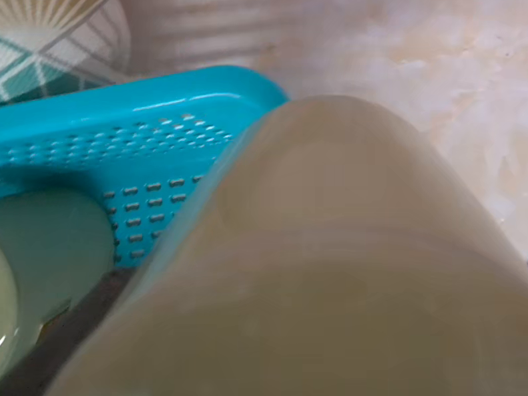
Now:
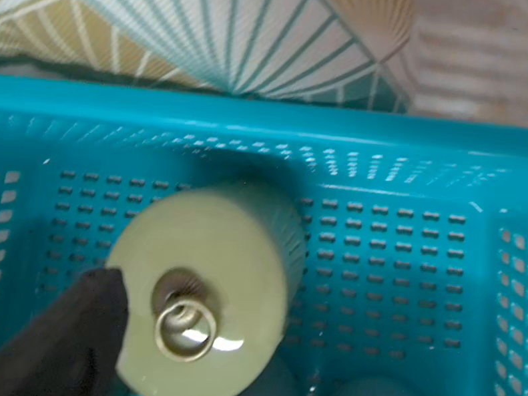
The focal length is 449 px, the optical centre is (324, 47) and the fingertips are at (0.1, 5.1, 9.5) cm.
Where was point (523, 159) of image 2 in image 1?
[185, 101]
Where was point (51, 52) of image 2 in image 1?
out of view
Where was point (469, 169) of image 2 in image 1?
[169, 124]
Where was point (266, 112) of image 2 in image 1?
out of view
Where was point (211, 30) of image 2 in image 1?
out of view
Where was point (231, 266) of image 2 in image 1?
out of view
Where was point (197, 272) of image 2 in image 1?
out of view
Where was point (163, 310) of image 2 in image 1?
out of view
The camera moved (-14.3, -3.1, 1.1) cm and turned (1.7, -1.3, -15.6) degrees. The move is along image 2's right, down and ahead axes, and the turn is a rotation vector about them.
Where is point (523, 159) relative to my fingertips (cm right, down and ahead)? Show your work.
Same point in image 1: (185, 101)
Lens distortion: small
Corrected for the turn = (185, 101) rotated by (-1.7, 1.3, 15.6) degrees = (184, 76)
Disparity in x = 184 - 523 = -339 px
Pixels from centre = 184 - 324 = -140 px
Depth = (focal length * move right - pixels from centre * move ahead) / disparity = (449 * (-14.3) - (-140) * 1.1) / (-339) = (-6420.7 - (-154)) / (-339) = -6266.7 / (-339) = 18.5 cm
Right of the camera: about 8.2 cm
Down from the camera: about 4.3 cm
From the fingertips = (right, down, depth) - fingertips = (8.2, 4.3, 18.5) - (0.1, 5.1, 9.5) = (8.1, -0.8, 9.0) cm
Would closing now pinch that exact spot? no
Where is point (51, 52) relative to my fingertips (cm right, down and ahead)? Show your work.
Same point in image 1: out of view, so can't triangulate
Depth by eye: about 19.5 cm
Right of the camera = (x - centre x) * depth / focal length = (51 - 324) * 19.5 / 449 = -11.9 cm
Down from the camera = (y - centre y) * depth / focal length = (52 - 47) * 19.5 / 449 = 0.2 cm
From the fingertips = (right, down, depth) - fingertips = (-11.9, 0.2, 19.5) - (0.1, 5.1, 9.5) = (-12.0, -4.9, 10.0) cm
Would closing now pinch that exact spot? no
